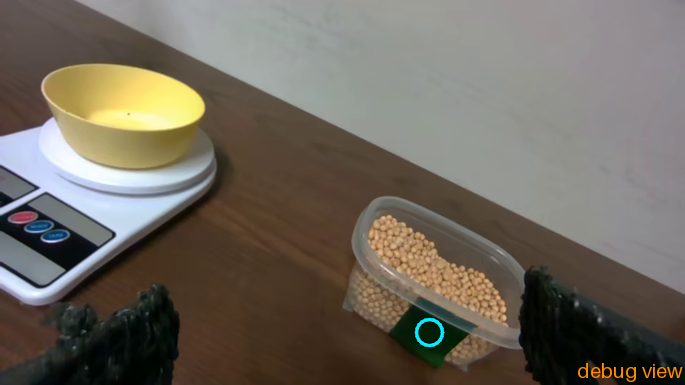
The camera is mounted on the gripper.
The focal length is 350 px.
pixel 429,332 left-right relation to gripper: Right.
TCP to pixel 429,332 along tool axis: 12.4cm.
